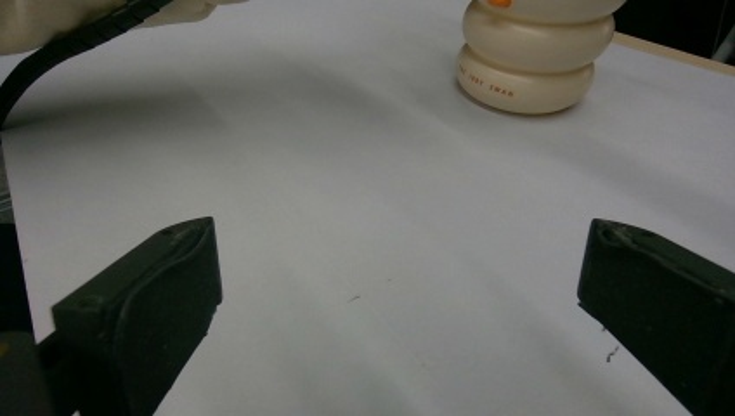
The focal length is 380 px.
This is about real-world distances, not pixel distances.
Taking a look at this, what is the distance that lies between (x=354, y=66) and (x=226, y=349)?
0.897 feet

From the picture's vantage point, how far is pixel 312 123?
11.05 inches

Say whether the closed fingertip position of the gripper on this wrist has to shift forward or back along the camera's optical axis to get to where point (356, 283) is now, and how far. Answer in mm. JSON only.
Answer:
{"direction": "forward", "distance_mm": 68}

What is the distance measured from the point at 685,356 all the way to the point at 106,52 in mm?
486

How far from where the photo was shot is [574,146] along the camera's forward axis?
25.6 centimetres

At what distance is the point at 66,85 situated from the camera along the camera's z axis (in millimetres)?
330

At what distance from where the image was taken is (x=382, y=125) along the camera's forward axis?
0.913 feet

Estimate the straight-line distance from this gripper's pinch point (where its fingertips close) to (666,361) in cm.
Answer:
6.8

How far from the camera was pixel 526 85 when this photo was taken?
0.857 ft

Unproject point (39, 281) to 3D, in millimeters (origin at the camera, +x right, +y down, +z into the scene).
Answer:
(-160, 36, 183)

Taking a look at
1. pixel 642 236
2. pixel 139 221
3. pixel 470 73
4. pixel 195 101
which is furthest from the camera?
pixel 195 101

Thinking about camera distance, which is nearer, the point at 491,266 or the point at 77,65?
the point at 491,266

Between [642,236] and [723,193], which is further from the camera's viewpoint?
[723,193]

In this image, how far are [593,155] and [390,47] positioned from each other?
8.75 inches

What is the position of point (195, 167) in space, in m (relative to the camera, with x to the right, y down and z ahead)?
(-0.112, -0.026, 0.245)

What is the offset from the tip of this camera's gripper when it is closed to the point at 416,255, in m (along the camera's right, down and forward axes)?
(0.017, 0.018, 0.079)

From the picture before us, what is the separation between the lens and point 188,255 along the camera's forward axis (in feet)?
0.242

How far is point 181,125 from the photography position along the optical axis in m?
0.282

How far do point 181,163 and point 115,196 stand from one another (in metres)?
0.043

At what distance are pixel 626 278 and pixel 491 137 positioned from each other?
200mm

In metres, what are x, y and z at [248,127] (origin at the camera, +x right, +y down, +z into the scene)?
(-0.087, -0.059, 0.278)

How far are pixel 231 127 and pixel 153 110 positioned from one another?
75 mm

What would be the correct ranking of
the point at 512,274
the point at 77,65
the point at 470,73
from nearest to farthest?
the point at 512,274 < the point at 470,73 < the point at 77,65

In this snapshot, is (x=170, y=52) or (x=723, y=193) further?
(x=170, y=52)

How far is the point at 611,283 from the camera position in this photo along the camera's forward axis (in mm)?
82

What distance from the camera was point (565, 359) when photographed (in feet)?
0.500

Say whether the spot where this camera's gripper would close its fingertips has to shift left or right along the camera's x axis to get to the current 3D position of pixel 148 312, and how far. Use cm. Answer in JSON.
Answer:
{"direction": "left", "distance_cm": 4.5}
